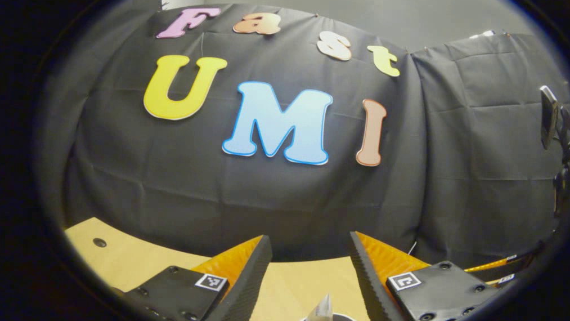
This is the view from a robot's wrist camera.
What's the 3D distance the spot at (203, 159) to the spot at (218, 142)? No need to be exact. Reply in plain English.
Around 9 centimeters, point to point.
Depth reading at the spot at (422, 184)? No need to be exact. Reply in plain English.
Depth: 83 centimeters.
What's the range from the camera to the spot at (218, 142)? No need to be exact. Reply in plain English.
66 centimeters, roughly.
Please tell me the depth of the spot at (203, 159) as seen from the camera. No need to be exact. Reply in plain English.
The depth is 64 centimeters.
Does the spot at (420, 187) fall at a range of less than 34 centimeters from the camera? (Y/N)
N
Please identify which of the spot at (442, 166) and the spot at (166, 157) is nearest the camera. Reply in plain English.
The spot at (166, 157) is closer.
need distance the spot at (422, 184) to the spot at (166, 157)
No need to be exact. Reply in plain English.
Around 132 centimeters, point to point.
Looking at this photo, what's the depth of the spot at (248, 130)? No need to be exact. Reply in plain English.
Somewhere near 70 centimeters.
